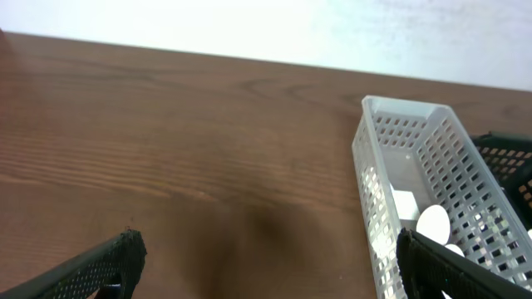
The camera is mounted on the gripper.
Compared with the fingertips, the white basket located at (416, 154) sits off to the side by 234 millimetres to the right.
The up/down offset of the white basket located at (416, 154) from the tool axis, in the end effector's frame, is 119 millimetres down.
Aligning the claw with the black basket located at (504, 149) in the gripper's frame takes 319 millimetres to the right and 85 millimetres down.
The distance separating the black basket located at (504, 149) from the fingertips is 416 millimetres.
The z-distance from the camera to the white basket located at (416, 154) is 422 millimetres.
